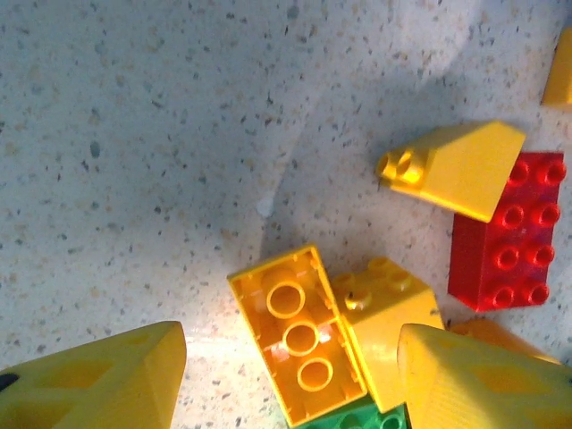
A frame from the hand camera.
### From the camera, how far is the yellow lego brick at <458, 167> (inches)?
4.4 in

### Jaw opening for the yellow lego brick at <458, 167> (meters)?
0.035 m

